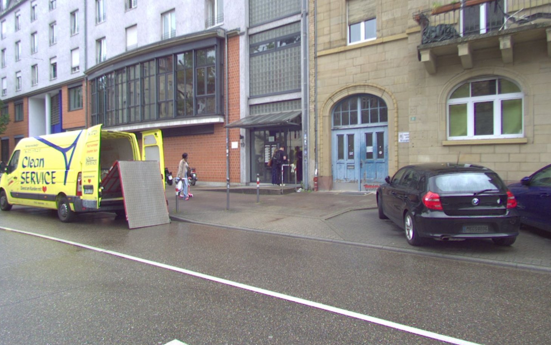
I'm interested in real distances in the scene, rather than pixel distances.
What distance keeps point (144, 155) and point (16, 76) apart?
31767mm

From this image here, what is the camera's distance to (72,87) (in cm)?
2716

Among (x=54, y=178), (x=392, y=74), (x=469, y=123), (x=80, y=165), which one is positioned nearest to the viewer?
(x=80, y=165)

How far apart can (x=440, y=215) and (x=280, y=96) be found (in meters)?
11.3

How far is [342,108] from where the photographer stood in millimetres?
16906

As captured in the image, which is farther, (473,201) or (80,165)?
(80,165)

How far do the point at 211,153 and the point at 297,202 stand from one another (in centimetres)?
754

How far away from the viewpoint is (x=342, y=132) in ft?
49.6

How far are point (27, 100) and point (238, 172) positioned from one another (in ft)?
83.8

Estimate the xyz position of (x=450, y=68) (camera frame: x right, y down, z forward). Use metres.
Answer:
(5.45, -3.18, 12.31)

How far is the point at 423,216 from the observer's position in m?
6.63

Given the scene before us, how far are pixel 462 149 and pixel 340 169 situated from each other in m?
4.48

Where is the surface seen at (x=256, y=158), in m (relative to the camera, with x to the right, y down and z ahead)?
(-0.93, -0.68, 18.49)

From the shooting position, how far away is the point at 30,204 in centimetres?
1082

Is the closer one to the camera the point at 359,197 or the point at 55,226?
the point at 55,226

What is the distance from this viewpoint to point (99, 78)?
930 inches

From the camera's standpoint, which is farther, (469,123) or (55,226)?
(469,123)

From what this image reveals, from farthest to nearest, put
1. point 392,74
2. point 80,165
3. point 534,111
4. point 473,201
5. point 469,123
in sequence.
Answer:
1. point 392,74
2. point 469,123
3. point 534,111
4. point 80,165
5. point 473,201

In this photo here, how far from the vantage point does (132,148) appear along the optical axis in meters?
10.8

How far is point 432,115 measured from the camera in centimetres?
1266

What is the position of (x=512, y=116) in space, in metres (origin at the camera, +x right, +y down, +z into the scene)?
(7.02, -1.63, 11.86)

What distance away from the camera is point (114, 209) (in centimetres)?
1001

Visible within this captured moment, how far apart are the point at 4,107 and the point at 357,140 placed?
36.4 metres
